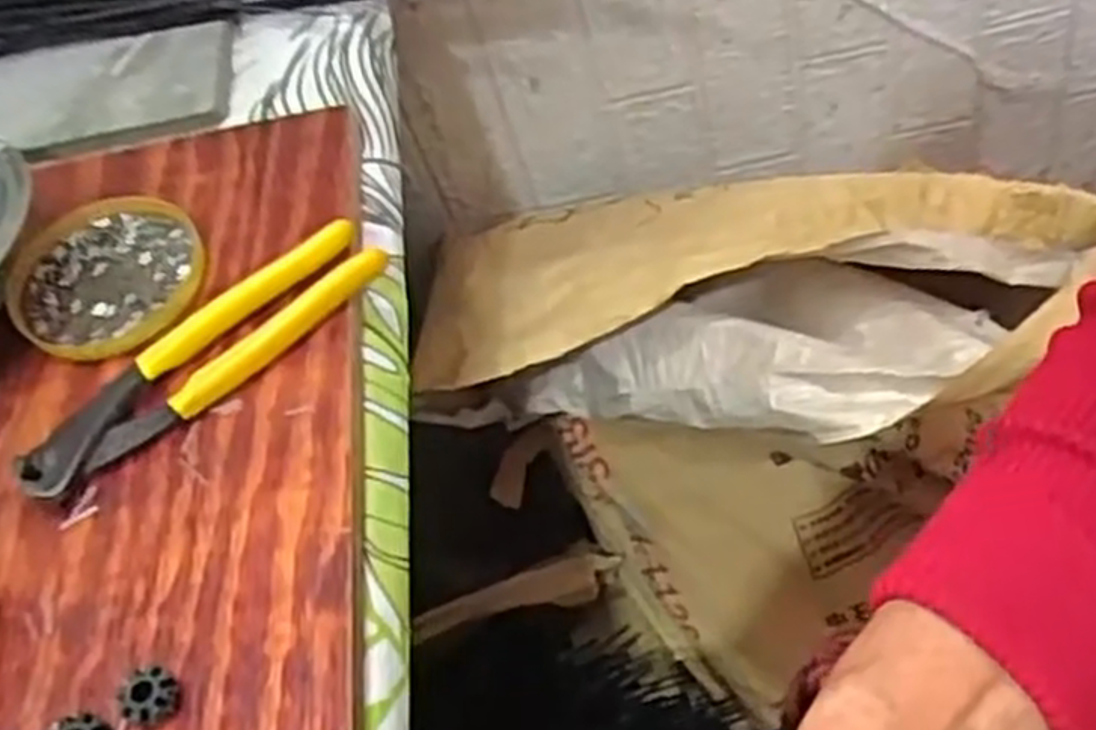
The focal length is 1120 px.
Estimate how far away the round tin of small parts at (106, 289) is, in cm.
50.6
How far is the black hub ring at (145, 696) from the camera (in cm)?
38.9
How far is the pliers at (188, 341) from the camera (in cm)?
46.7
